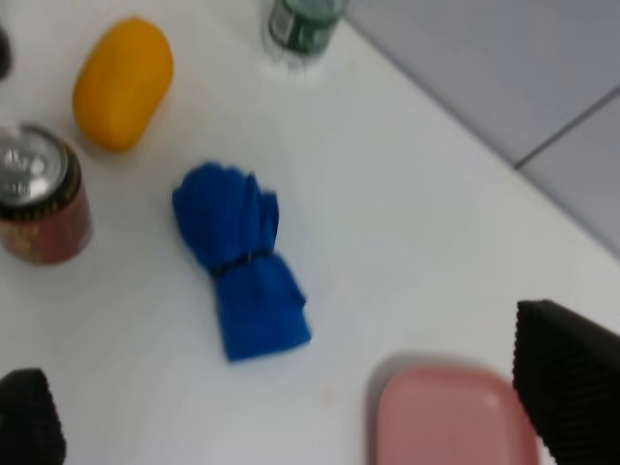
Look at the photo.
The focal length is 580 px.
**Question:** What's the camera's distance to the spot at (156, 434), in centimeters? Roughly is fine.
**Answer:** 39 cm or so.

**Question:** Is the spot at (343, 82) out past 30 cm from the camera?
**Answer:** yes

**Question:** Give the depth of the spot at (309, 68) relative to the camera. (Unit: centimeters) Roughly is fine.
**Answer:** 54 cm.

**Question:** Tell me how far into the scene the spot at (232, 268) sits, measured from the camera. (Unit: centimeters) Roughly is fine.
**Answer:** 40 cm from the camera.

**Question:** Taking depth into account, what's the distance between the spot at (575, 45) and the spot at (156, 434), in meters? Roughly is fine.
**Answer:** They're about 0.42 m apart.

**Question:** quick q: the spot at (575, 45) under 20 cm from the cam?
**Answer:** no

